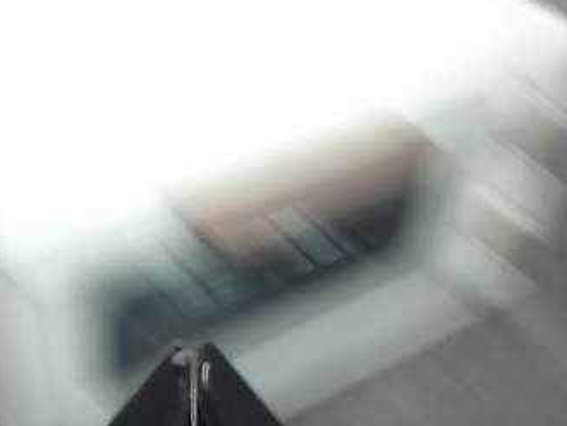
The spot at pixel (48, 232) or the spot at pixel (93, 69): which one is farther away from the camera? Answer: the spot at pixel (93, 69)
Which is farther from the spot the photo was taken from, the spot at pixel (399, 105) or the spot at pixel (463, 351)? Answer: the spot at pixel (463, 351)
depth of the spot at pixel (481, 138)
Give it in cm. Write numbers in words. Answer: forty-six centimetres
